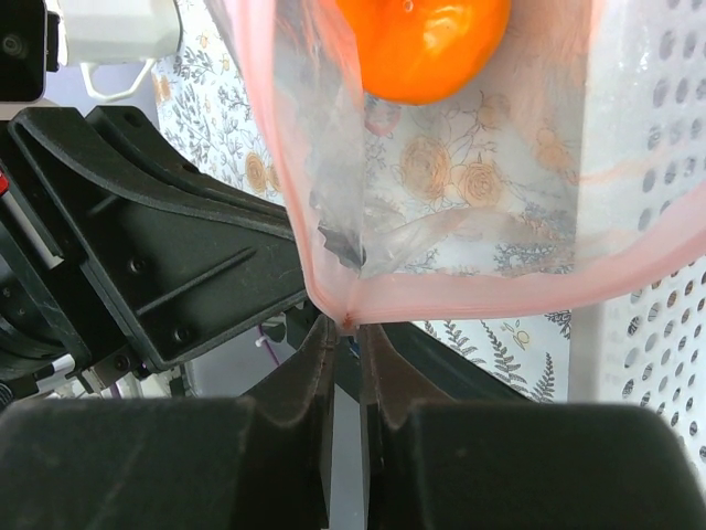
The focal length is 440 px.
(1) Taking max over x of the image's centre point and the white perforated plastic basket at x=638, y=345, which would be picked, the centre or the object?
Solution: the object
(2) Which border of the frame, right or left, lies nearest the white perforated plastic basket at x=638, y=345?
Solution: right
